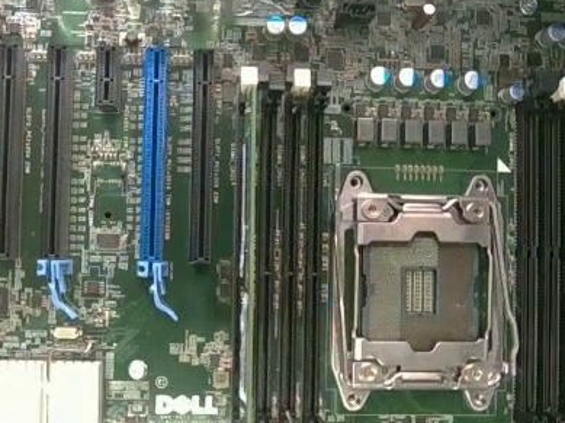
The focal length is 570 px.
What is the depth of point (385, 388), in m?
0.244
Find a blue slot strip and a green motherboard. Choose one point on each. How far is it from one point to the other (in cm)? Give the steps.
Blue slot strip: pixel (151, 266), depth ≈ 23.6 cm
Green motherboard: pixel (180, 371), depth ≈ 24.6 cm
Difference across the image ≈ 4.7 cm
Depth difference = 24.6 − 23.6 = 1.0 cm
Total distance = √(difference across the image² + depth difference²) = √(4.7² + 1.0²) = 4.8 cm
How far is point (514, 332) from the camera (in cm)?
24.3
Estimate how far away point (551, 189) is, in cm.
25.1
